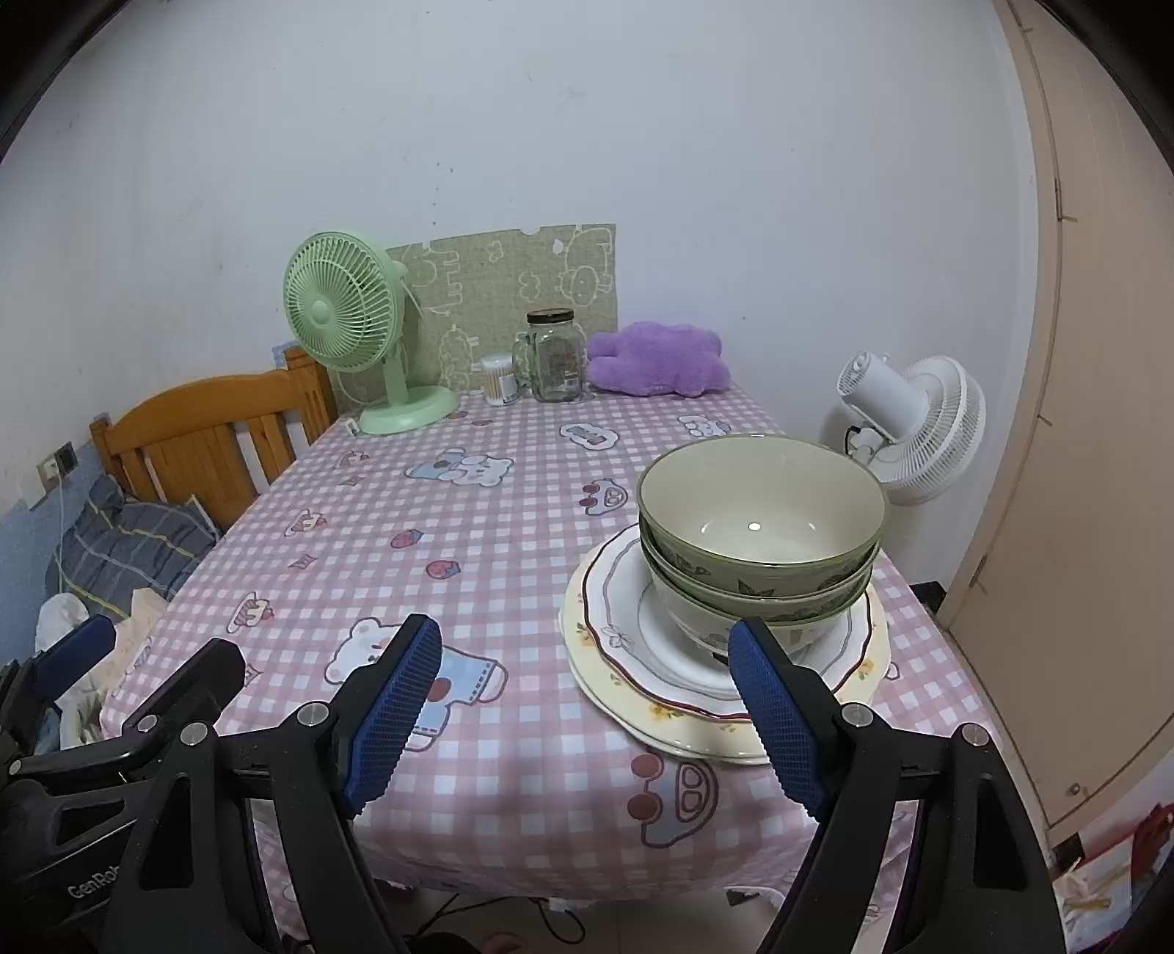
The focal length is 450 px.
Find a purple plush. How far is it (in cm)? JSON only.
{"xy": [646, 359], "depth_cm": 67.5}
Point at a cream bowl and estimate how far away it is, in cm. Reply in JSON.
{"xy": [756, 514], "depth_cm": 25.7}
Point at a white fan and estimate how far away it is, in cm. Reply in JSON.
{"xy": [927, 412], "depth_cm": 58.6}
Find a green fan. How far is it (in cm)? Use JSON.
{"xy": [344, 286], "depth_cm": 47.9}
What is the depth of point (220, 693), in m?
0.094
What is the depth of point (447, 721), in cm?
24.5
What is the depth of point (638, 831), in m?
0.182
